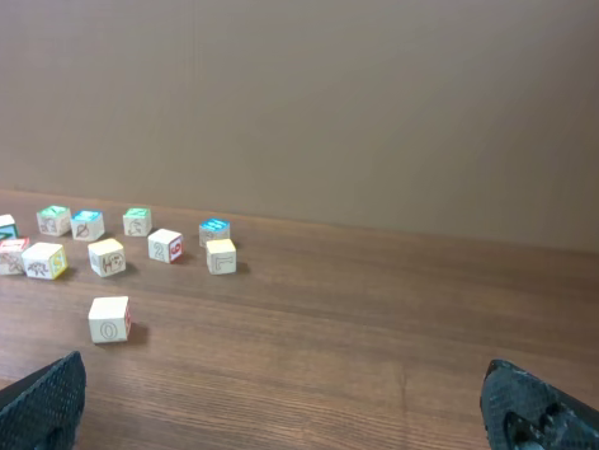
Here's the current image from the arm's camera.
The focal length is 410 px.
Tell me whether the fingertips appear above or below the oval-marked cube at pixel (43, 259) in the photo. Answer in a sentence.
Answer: The fingertips appear below the oval-marked cube at pixel (43, 259) in the photo.
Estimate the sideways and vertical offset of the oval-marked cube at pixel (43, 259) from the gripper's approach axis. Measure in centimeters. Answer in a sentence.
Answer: Go 26.4 centimetres to the left and 14.6 centimetres down.
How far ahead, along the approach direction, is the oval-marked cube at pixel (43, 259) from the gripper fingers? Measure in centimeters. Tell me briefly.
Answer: Still 31.7 centimetres.
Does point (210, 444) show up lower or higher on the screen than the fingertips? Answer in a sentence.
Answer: Point (210, 444) is lower in the photo.
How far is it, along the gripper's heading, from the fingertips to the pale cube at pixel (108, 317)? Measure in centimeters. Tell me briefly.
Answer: Roughly 22.1 centimetres ahead of the tips.
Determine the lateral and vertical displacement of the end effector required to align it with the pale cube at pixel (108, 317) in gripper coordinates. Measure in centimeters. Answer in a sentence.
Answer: In the gripper's own frame, pointing the fingers straight at the pale cube at pixel (108, 317) calls for a shift of 15.5 centimetres to the left and 14.9 centimetres down.
